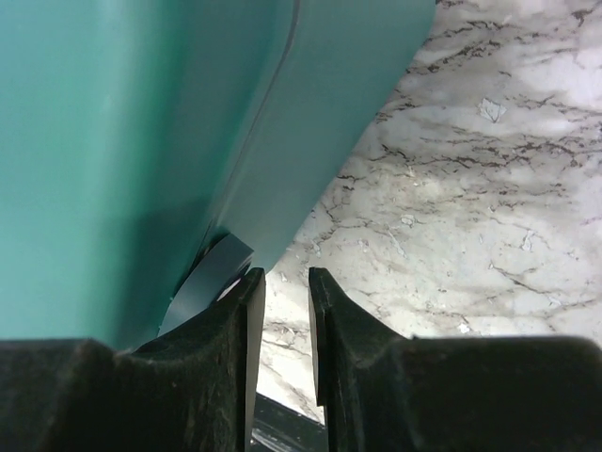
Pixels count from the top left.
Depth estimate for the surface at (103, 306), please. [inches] 4.0 inches
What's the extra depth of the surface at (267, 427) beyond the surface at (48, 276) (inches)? 11.0 inches
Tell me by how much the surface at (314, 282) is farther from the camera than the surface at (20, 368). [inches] 3.6 inches
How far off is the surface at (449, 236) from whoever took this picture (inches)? 7.8 inches
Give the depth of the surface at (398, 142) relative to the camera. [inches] 7.5 inches
